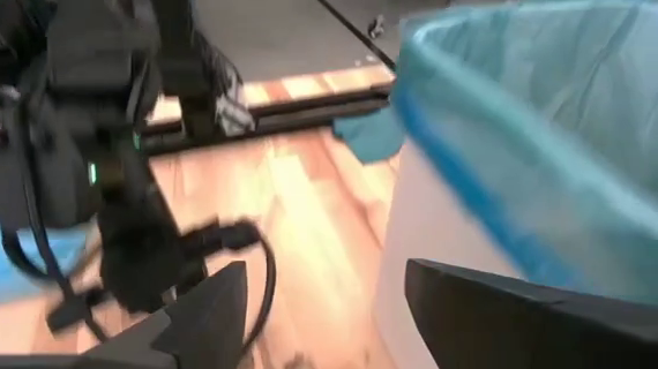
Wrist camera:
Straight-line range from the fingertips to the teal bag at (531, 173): 0.084 m.
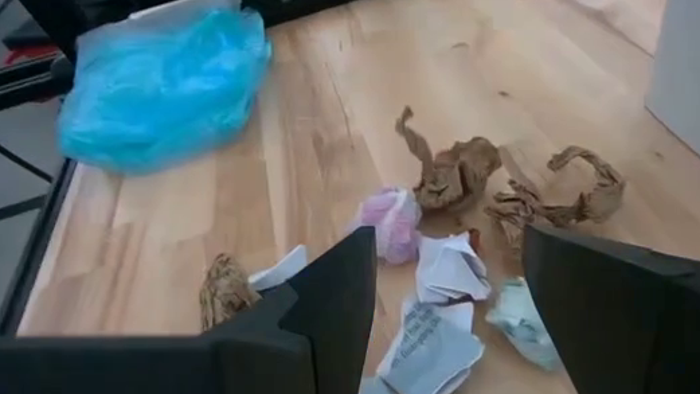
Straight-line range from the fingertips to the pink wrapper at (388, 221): 0.170 m.
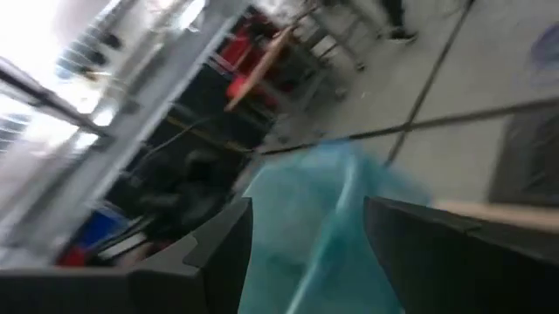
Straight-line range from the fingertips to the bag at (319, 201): 0.203 m.
